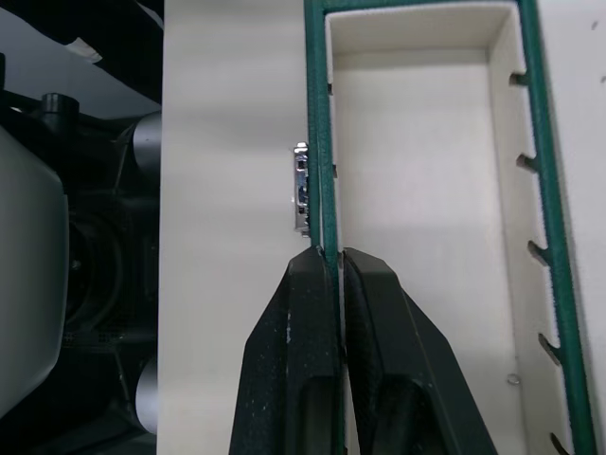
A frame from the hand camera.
How far off is the silver clasp near (x=300, y=185) from whoever took this picture? Roughly is fine. Use a full sentence. Answer: The range from the camera to the silver clasp near (x=300, y=185) is 11 centimeters.
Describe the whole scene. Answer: A black two-fingered gripper is closed around one side wall of an open, empty box with a white interior and a green rim. The box sits on a pale surface, with a small shiny metal fitting on its outer side. Dark equipment with grey parts fills the left side of the view.
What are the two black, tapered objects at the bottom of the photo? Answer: They are the fingers of the gripper.
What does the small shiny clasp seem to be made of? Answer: It seems to be made of silver-coloured metal.
